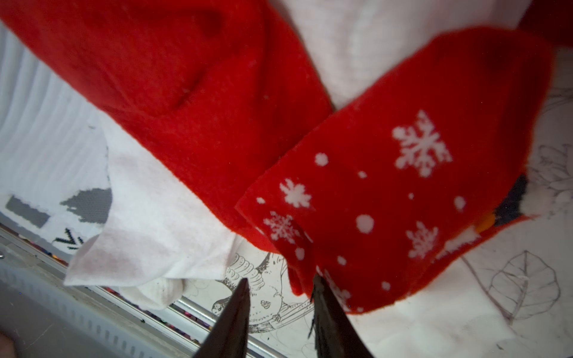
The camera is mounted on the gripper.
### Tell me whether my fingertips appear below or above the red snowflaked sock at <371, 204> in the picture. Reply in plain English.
In the picture, the fingertips are below the red snowflaked sock at <371, 204>.

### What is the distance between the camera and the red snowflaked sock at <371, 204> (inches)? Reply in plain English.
About 3.0 inches from the camera.

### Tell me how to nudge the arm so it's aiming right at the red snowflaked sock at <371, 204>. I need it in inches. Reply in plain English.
Roughly 1.3 inches right and 1.8 inches up.

